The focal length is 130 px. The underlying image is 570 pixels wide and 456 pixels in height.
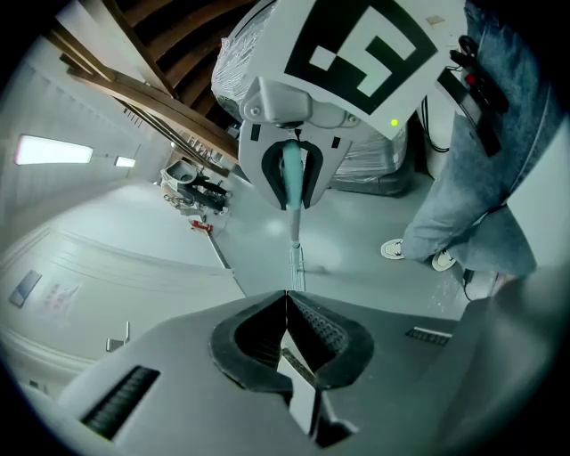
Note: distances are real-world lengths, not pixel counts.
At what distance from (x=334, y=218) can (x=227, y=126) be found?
154.7 centimetres

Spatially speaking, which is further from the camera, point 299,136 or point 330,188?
point 330,188

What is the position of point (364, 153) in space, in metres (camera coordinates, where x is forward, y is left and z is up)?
(0.569, -0.398, 0.370)

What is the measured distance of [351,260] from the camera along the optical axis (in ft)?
2.971

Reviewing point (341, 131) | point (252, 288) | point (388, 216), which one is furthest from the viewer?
point (252, 288)

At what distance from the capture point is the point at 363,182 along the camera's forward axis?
79.4 cm

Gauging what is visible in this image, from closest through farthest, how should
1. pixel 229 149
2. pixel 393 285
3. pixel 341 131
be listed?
pixel 341 131 → pixel 393 285 → pixel 229 149

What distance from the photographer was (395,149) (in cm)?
49.7

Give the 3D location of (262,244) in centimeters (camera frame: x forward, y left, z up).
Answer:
(161.4, 28.1, -21.1)

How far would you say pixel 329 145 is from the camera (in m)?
0.113

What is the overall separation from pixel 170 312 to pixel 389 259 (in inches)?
64.47

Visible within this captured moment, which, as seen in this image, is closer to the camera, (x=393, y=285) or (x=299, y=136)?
(x=299, y=136)

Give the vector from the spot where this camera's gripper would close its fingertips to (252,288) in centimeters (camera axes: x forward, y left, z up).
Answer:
(138.5, 39.9, -67.2)

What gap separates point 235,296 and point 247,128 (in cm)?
168.0

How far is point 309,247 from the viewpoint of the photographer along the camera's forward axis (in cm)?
117.0

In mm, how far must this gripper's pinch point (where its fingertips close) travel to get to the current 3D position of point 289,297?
13

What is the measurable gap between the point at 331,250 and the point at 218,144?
1367mm

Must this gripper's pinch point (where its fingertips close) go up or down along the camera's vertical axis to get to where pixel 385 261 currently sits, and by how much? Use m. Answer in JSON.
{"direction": "down", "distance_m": 0.173}

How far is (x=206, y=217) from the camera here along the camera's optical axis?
350.7 cm

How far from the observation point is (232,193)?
2703 millimetres

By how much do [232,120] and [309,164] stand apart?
1764mm

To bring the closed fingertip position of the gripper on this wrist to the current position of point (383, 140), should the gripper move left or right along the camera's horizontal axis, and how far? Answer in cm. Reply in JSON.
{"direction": "right", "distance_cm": 43.6}

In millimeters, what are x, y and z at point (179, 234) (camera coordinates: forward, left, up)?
(2161, 2002, -141)

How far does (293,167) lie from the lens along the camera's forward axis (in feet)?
0.438

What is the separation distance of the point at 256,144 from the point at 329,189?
121.7cm

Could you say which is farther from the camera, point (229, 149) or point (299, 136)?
point (229, 149)

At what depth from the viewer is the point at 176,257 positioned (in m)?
1.582
